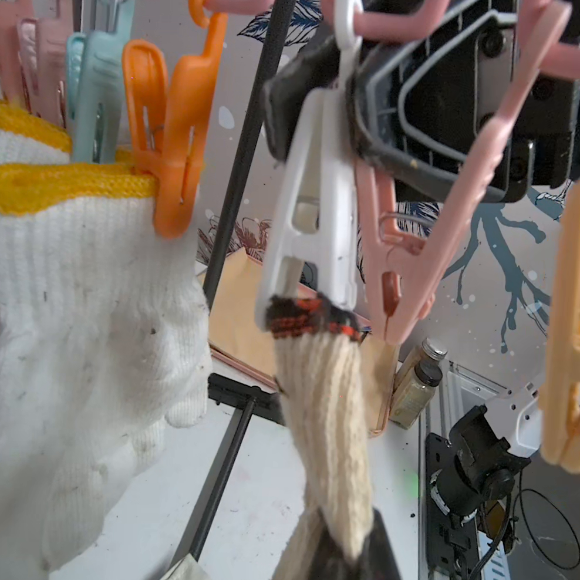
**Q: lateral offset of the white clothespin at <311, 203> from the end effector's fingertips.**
left by 0.8 centimeters

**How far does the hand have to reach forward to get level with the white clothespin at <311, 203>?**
around 3.4 centimeters

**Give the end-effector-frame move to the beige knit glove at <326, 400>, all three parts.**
left by 0.4 centimeters, up by 3.6 centimeters and forward by 0.0 centimeters

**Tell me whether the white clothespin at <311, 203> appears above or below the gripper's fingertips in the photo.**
above

